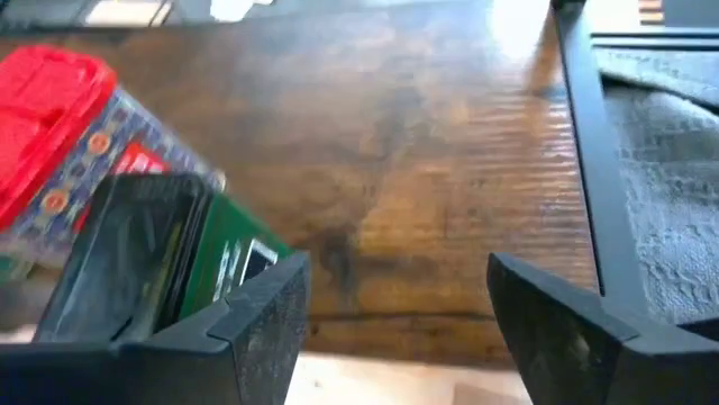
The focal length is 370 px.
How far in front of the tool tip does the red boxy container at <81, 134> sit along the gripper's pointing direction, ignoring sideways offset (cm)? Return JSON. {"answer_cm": 1.8}
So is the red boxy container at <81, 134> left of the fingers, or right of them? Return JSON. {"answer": "left"}
